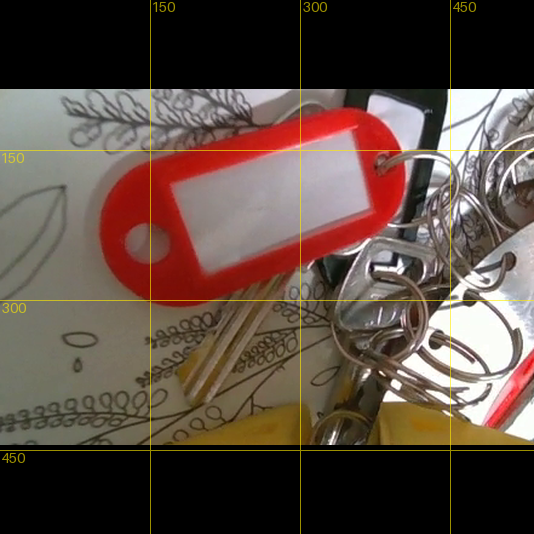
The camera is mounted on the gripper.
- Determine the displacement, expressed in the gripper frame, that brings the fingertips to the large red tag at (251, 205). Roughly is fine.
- left by 2 cm, up by 5 cm, back by 0 cm
